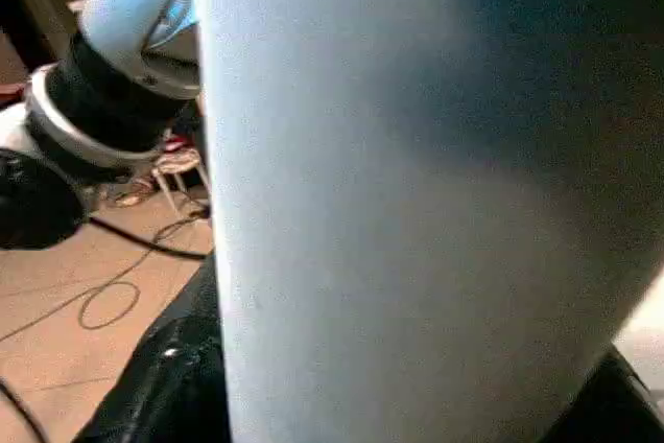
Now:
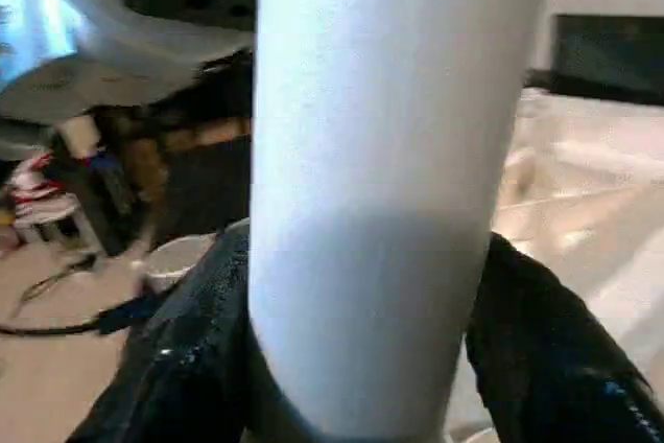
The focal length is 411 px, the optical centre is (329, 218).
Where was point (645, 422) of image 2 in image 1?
on the gripper
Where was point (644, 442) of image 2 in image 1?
on the gripper
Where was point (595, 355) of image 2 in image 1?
on the gripper
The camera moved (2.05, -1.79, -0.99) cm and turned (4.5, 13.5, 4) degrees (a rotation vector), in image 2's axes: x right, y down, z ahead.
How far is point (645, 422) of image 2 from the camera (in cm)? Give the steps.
Match in image 1: it moves with the camera, so can't triangulate
Depth ≈ 5.2 cm
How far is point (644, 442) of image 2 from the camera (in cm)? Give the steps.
Match in image 1: it moves with the camera, so can't triangulate
Depth ≈ 5.1 cm
